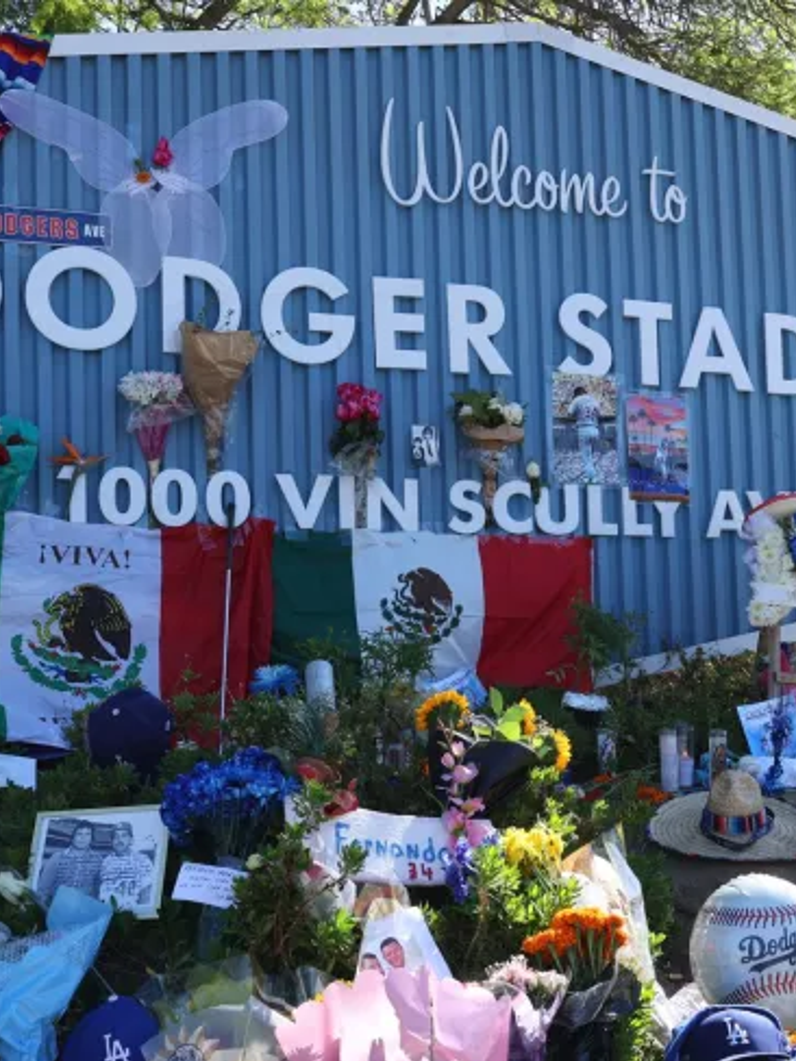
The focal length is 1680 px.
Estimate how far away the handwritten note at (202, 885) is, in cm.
637.5
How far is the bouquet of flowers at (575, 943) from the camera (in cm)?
602.7
